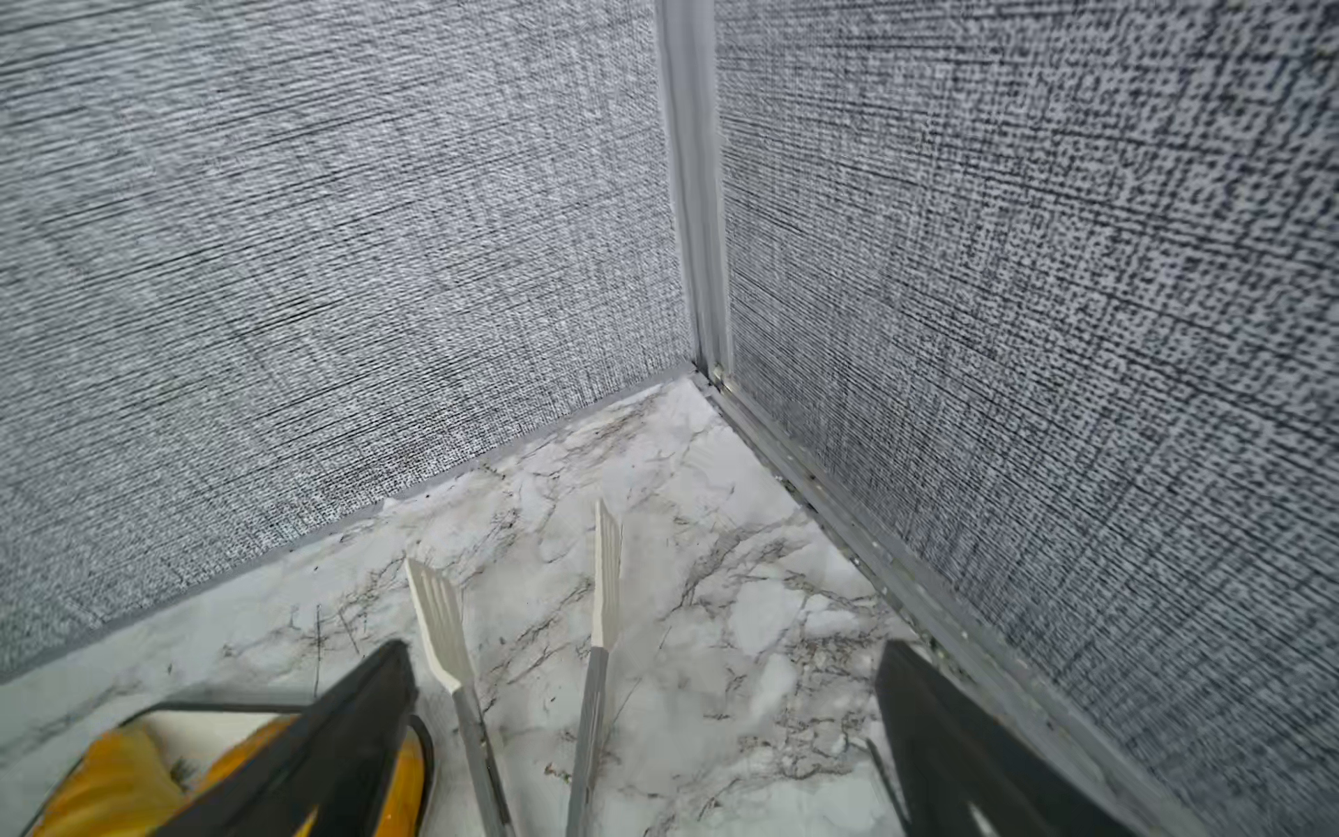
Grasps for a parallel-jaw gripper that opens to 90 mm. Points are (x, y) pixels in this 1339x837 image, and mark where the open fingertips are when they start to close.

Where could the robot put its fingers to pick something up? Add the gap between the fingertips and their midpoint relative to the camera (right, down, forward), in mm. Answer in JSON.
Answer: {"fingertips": [[414, 640], [463, 607]], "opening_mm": 35, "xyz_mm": [-141, 140, 316]}

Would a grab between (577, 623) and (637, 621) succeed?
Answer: Yes

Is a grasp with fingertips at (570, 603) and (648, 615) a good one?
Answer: Yes

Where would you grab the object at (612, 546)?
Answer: [[586, 625], [628, 629]]

